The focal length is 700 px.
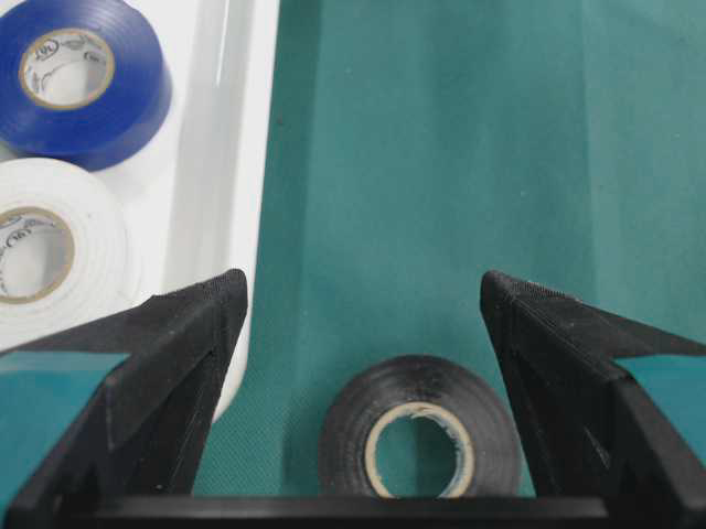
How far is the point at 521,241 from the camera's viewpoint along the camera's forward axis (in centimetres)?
27.9

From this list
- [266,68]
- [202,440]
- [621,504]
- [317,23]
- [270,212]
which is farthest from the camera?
[317,23]

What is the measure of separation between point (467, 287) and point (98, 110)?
15.8 centimetres

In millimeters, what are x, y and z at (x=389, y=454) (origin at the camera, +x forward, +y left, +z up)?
(253, -17, -70)

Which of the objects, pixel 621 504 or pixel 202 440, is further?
pixel 202 440

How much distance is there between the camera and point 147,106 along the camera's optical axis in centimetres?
27.2

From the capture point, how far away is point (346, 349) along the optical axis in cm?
26.4

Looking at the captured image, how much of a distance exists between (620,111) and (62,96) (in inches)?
9.26

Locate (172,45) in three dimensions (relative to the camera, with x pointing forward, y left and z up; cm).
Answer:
(30.1, 7.3, 9.2)

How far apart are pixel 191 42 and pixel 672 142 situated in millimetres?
209

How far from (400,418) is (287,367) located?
46 millimetres

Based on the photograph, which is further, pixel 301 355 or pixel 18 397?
pixel 301 355

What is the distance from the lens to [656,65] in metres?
0.305

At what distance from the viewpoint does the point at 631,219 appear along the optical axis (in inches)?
11.17

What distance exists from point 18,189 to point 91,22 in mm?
75

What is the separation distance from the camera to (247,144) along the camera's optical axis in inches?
9.55

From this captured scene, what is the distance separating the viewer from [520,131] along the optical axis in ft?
0.964

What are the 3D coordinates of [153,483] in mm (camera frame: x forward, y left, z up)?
(125, 34, -40)

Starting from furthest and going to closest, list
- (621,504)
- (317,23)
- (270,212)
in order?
1. (317,23)
2. (270,212)
3. (621,504)

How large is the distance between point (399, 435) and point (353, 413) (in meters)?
0.026

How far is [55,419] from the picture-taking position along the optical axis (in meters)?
0.092

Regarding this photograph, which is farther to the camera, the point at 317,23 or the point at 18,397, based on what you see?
the point at 317,23

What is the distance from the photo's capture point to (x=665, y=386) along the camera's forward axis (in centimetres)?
8.9
